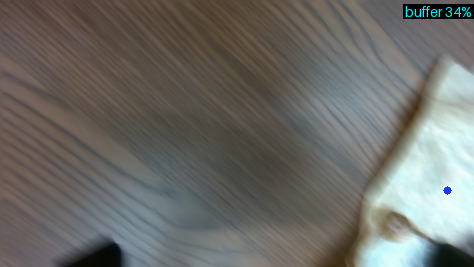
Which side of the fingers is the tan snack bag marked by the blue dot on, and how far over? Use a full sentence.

With respect to the gripper tips, the lateral displacement of the tan snack bag marked by the blue dot is 122 millimeters to the right.

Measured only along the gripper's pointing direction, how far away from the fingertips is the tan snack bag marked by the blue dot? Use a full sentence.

Counting only the direction the gripper points, the tan snack bag marked by the blue dot is ahead of the jaw tips by 95 millimeters.

